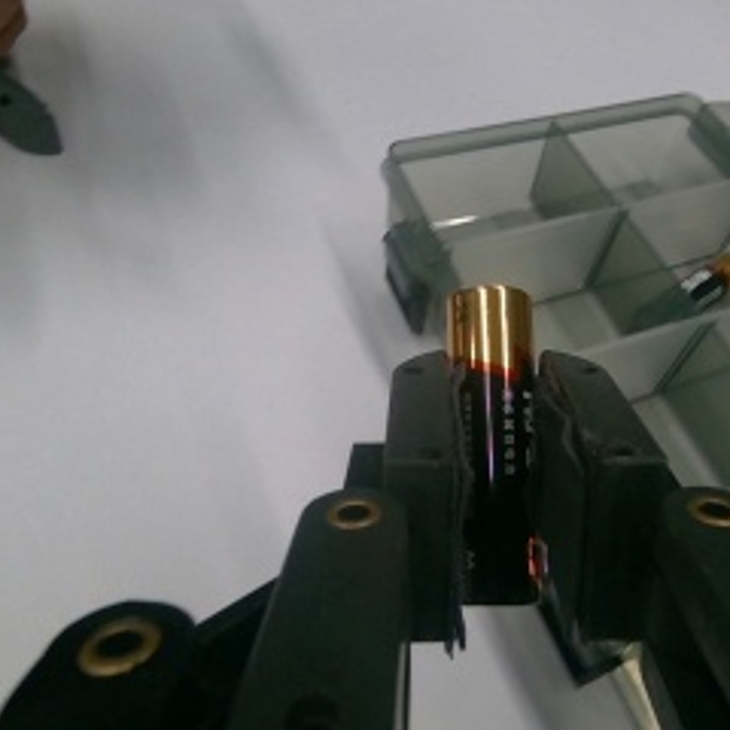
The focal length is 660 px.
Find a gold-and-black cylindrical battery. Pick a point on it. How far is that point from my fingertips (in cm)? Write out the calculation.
Where the fingertips would meet: pixel (489, 403), depth ~ 11.2 cm
Gold-and-black cylindrical battery: pixel (488, 311), depth ~ 9.4 cm
Ahead = object depth - fingertip depth = 9.4 - 11.2 = -1.8 cm
Right of the fingertips ~ -0.2 cm
Down from the fingertips ~ -1.4 cm
Total distance = sqrt(ahead**2 + right**2 + down**2) = sqrt((-1.8)**2 + (-0.2)**2 + (-1.4)**2) = 2.3 cm
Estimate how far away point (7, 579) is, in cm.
17.4
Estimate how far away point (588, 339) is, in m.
0.238
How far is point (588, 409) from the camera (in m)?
0.083
